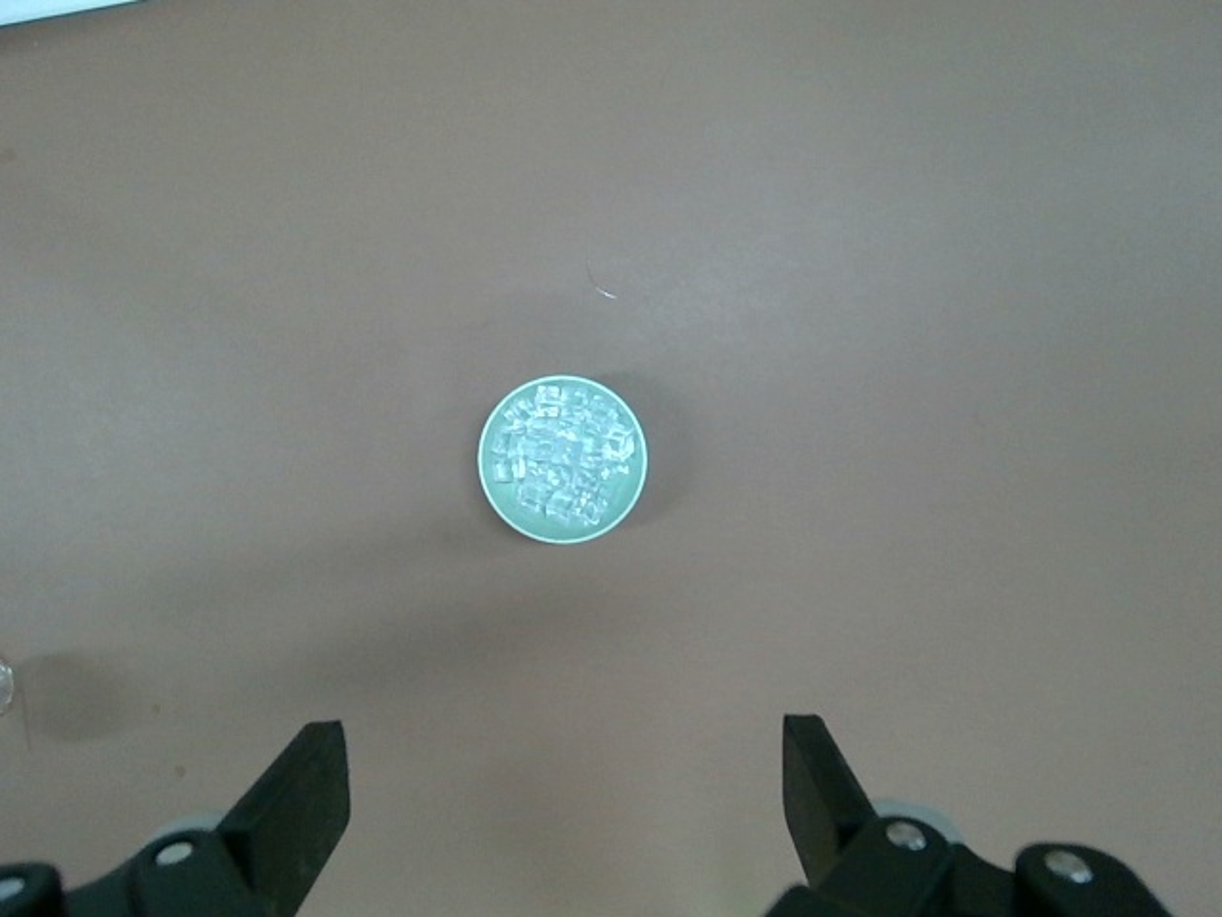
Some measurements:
* **camera depth of the pale green bowl at 537,526:** 23.5 inches.
* **true width of the pale green bowl at 537,526:** 5.3 inches.
